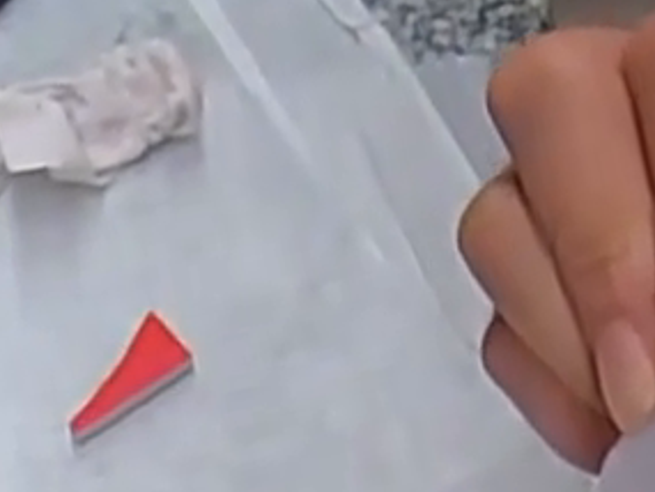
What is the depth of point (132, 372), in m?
0.352
